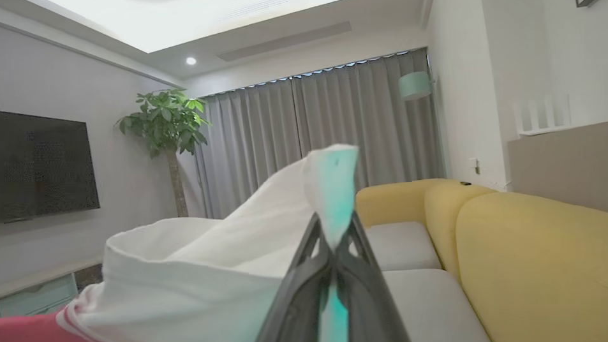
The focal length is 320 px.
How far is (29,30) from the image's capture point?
8.047 feet

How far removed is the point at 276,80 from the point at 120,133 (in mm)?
1729

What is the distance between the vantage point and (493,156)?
164.5 cm

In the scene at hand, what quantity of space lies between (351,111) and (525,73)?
88.49 inches

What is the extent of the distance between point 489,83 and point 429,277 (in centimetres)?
104.4

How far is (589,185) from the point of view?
0.806m

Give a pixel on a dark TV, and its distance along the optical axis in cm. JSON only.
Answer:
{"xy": [6, 161], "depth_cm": 211.3}

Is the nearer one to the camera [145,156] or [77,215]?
[77,215]

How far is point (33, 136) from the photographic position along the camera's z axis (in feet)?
7.566

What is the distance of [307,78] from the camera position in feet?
12.326

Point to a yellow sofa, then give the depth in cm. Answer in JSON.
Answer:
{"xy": [592, 269], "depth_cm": 42.2}

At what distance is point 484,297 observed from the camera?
0.934 meters

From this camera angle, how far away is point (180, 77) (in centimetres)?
408.9

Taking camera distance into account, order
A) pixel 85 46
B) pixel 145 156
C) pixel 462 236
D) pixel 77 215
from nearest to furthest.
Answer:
1. pixel 462 236
2. pixel 77 215
3. pixel 85 46
4. pixel 145 156

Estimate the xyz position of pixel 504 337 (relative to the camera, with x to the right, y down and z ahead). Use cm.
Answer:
(53.0, 44.2, 75.6)

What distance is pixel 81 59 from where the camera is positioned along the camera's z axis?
287.1 cm

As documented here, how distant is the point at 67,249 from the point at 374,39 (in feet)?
11.199

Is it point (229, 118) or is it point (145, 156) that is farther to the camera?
point (229, 118)

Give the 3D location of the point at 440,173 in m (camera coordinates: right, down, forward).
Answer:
(1.508, 0.023, 3.370)
